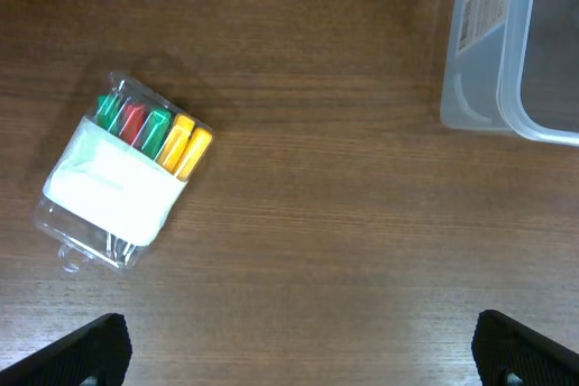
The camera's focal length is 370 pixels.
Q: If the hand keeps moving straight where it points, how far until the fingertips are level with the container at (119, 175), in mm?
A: I'd say 129 mm.
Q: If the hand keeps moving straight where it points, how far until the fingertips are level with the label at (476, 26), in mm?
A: I'd say 163 mm.
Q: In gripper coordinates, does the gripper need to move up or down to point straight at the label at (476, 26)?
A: The gripper should go up.
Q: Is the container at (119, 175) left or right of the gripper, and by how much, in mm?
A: 109 mm to the left, roughly.
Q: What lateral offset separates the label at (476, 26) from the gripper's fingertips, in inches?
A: Approximately 4.0 in to the right.
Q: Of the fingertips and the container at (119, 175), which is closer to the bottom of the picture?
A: The fingertips are nearer the bottom of the picture than the container at (119, 175).
